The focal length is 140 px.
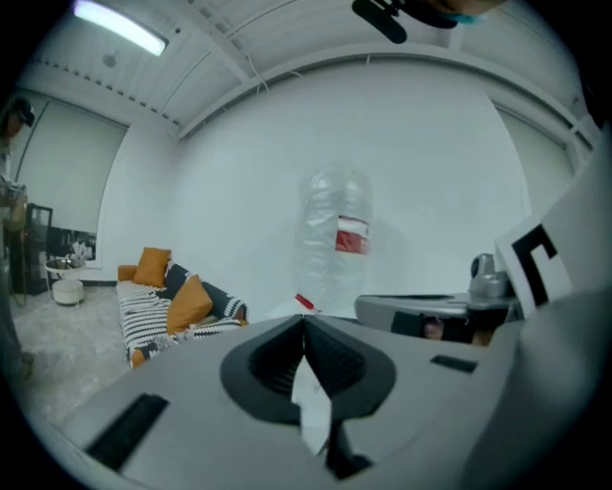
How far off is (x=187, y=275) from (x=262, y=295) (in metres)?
0.94

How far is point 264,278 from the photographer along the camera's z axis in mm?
840

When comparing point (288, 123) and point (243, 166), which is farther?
point (243, 166)

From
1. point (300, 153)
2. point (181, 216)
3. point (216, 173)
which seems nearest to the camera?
point (300, 153)

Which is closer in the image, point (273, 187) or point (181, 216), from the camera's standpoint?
point (273, 187)

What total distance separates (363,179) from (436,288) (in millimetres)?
551

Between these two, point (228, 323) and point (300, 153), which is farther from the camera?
point (300, 153)

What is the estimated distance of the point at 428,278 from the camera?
0.50m

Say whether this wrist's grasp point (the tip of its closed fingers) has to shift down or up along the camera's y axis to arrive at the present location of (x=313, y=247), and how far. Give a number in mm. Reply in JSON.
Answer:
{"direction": "up", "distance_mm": 50}

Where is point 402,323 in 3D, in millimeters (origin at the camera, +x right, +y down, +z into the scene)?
(67, 53, 81)

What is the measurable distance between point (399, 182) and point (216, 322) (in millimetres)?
1237

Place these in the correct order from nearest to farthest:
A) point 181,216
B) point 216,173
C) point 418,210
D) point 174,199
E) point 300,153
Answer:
point 418,210, point 300,153, point 216,173, point 181,216, point 174,199

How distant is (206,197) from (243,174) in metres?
0.54

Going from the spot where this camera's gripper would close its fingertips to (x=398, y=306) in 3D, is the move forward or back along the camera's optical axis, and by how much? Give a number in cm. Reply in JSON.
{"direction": "back", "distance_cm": 2.6}

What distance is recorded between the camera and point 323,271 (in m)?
0.41

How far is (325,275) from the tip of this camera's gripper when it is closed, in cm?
30.6

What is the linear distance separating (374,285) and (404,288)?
0.13 meters

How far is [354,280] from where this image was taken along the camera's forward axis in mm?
428

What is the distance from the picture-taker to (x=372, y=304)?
10.8 cm

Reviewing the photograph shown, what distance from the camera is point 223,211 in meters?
1.08

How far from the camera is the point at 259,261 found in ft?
2.85

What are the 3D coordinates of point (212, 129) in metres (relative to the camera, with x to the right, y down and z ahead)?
(-1.262, -1.597, 1.452)

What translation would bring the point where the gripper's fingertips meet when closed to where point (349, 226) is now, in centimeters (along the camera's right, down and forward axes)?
(11.8, -11.0, 28.8)

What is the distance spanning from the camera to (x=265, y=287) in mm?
832

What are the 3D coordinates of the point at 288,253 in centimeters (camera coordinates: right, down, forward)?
(-9.2, 3.9, 79.0)

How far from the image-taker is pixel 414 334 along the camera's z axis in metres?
0.07

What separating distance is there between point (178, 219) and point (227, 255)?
1209mm
